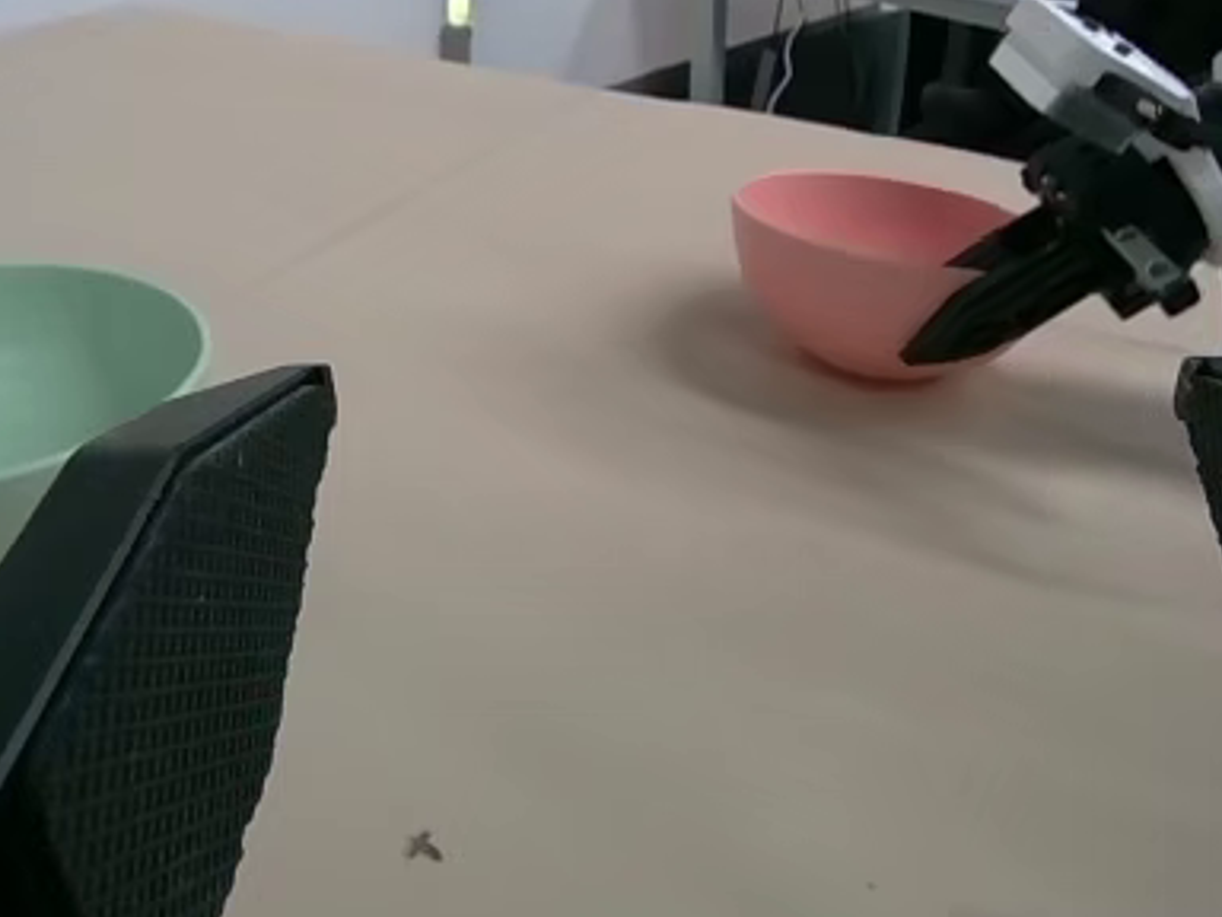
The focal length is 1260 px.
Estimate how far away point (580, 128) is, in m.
0.741
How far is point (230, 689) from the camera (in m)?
0.078
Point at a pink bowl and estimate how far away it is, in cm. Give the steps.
Location: (844, 256)
Edges: (736, 242), (949, 295)
Span in pixels = sqrt((949 - 736)**2 + (295 - 242)**2) = 219 px
Physical span ~ 8.1 cm
Distance from the camera = focal length * physical span / span in pixels = 1260 * 8.1 / 219 = 46.6 cm
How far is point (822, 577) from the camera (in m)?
0.354
